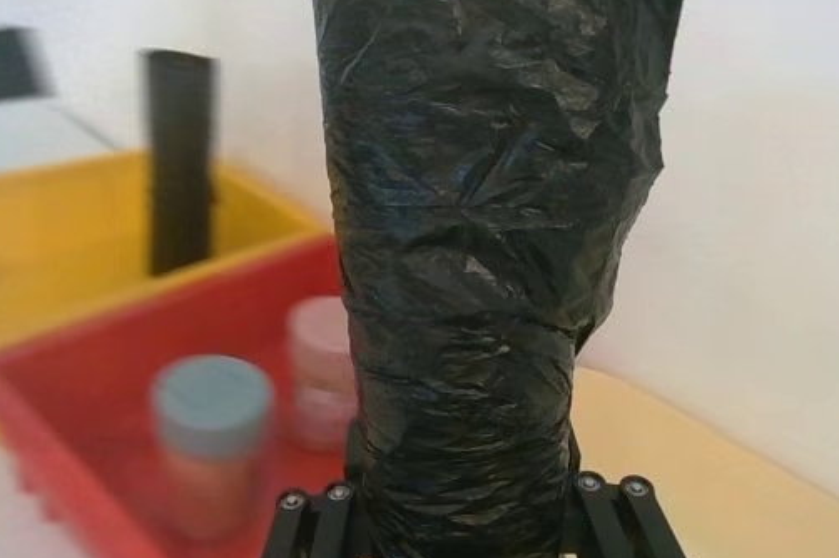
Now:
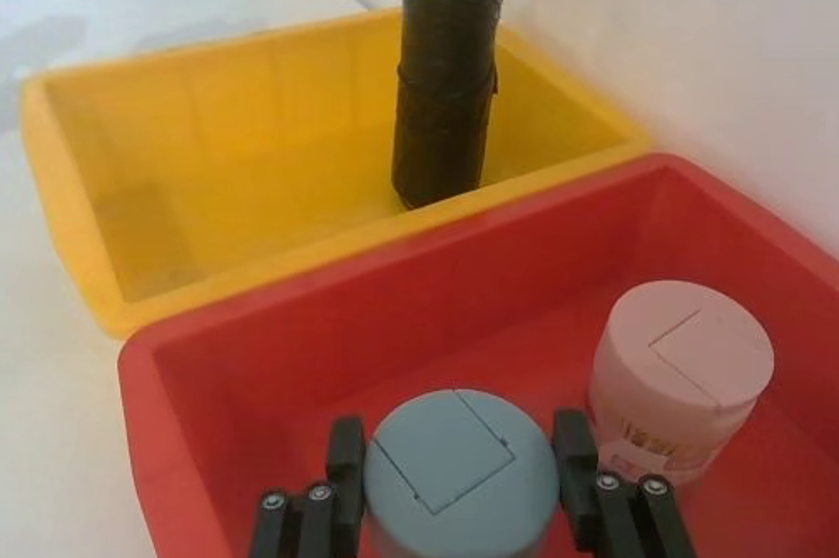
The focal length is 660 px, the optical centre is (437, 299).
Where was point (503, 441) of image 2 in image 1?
[232, 369]
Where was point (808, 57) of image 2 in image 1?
hidden
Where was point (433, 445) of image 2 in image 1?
[193, 375]
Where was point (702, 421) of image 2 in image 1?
[346, 362]
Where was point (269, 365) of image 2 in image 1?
[75, 379]
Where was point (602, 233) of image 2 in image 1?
[298, 285]
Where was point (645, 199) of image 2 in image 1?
[323, 263]
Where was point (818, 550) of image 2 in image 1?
hidden
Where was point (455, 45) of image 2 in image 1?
[188, 174]
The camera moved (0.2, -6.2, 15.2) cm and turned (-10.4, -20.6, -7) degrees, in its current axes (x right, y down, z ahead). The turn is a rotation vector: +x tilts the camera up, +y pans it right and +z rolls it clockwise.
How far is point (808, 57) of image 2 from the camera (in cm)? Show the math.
In image 1: hidden, so can't triangulate
Depth ≈ 24.6 cm
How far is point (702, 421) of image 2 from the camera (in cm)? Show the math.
In image 1: (346, 362)
Lens distortion: small
With the camera's turn undone = (346, 362) rotated by (10.4, 20.6, 7) degrees = (587, 244)
Parallax in y = 244 − 421 = -177 px
Pixels from centre = 244 − 299 = -55 px
Depth = (focal length × move down − pixels from centre × move ahead) / parallax = (660 × (-6.2) − (-55) × 15.2) / (-177) = (-4092 − (-836)) / (-177) = -3256 / (-177) = 18.4 cm
